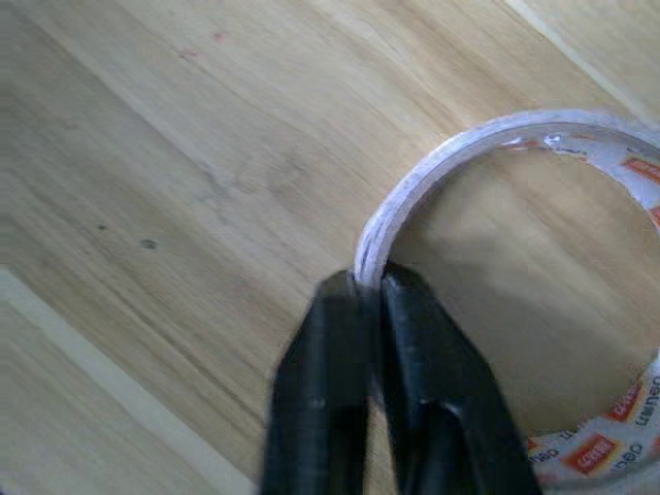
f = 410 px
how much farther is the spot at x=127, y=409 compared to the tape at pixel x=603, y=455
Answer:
Roughly 2.2 centimeters.
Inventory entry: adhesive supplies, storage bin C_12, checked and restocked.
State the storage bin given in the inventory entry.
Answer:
C_12
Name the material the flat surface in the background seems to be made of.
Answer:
Wood or wood-look laminate
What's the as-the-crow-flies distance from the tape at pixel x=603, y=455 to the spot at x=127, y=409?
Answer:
Roughly 12.3 centimeters.
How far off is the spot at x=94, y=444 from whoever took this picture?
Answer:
Roughly 11.7 centimeters.
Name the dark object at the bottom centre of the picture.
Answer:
Gripper fingers
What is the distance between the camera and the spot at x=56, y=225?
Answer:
Roughly 11.5 centimeters.
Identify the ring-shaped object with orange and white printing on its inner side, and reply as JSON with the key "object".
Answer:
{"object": "roll of tape"}
